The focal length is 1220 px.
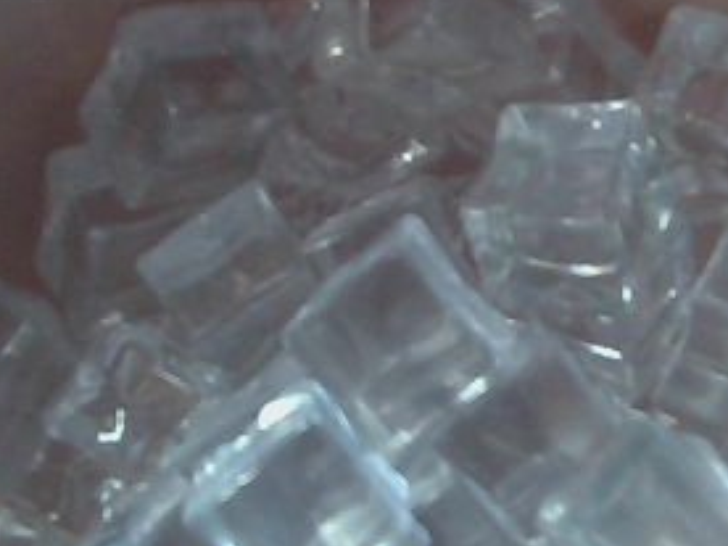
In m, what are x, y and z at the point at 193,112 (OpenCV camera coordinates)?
(-0.025, -0.023, 0.177)

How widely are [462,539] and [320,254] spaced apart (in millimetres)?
45

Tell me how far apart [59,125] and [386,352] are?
5.9 cm

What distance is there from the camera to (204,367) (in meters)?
0.181

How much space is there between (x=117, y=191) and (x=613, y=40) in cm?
7.6

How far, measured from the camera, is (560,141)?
6.69 inches

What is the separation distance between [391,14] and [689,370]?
2.58 inches

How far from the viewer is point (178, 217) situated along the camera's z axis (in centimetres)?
18.2

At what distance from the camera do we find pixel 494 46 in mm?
169

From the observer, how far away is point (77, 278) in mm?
186

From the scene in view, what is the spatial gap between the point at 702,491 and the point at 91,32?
0.100m

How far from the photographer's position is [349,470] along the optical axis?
0.154 metres

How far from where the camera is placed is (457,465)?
0.167m

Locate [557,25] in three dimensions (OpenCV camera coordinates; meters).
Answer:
(0.027, -0.035, 0.170)

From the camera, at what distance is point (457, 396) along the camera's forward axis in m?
0.167

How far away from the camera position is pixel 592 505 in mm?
159

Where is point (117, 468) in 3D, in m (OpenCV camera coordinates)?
(-0.037, 0.029, 0.185)

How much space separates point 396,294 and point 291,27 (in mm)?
42
